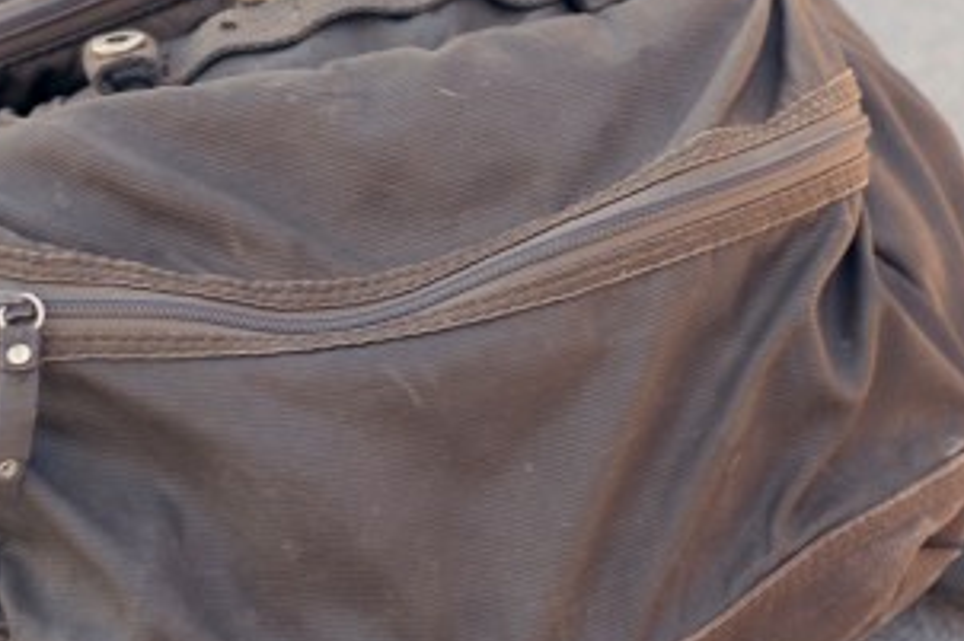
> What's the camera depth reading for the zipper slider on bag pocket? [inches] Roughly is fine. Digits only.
41
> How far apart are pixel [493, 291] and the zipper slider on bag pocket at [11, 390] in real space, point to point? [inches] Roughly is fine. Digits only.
5
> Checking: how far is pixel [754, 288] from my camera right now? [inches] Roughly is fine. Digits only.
42
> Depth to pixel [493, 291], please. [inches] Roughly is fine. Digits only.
41
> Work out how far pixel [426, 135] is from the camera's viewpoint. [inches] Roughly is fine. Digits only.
42
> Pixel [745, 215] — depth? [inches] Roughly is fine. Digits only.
41
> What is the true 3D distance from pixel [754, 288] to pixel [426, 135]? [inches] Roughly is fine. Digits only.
4
